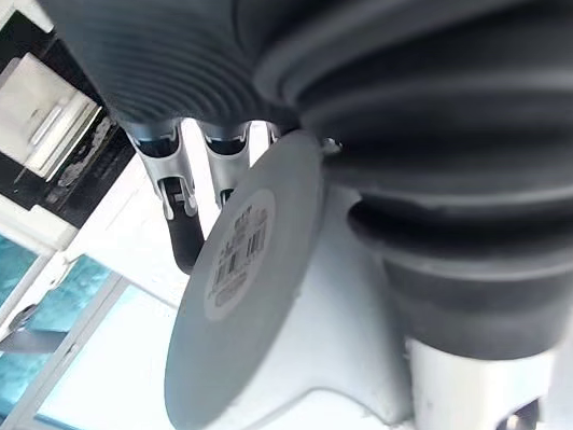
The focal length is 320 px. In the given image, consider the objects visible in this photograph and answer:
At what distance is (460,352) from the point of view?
58 mm

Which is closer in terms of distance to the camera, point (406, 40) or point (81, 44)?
point (406, 40)

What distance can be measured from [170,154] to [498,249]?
12.4 centimetres

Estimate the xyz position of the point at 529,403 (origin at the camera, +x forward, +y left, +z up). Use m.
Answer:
(0.061, -0.049, -0.038)

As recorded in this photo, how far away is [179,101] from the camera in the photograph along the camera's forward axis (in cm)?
8.6

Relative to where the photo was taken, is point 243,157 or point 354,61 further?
point 243,157

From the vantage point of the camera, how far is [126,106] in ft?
0.317

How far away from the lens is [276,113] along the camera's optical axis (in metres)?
0.087

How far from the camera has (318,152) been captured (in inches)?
3.26

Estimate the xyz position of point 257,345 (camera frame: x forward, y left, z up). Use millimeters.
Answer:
(71, 6, -29)

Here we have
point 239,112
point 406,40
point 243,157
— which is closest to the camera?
point 406,40

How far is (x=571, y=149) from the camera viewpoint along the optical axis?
0.143ft

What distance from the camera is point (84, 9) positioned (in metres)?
0.064

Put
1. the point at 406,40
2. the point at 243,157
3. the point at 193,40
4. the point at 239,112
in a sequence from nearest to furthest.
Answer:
1. the point at 406,40
2. the point at 193,40
3. the point at 239,112
4. the point at 243,157

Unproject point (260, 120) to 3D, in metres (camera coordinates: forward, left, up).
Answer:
(0.091, 0.007, 0.026)

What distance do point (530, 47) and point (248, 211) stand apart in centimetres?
8.3

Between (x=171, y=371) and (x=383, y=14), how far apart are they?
11.5cm

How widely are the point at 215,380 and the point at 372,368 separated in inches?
1.53

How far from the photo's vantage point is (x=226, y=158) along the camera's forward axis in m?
0.157

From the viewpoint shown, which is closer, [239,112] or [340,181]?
[340,181]

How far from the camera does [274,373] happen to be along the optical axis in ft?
0.218

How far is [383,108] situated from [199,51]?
0.127ft

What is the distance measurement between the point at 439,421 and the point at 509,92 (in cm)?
6.6
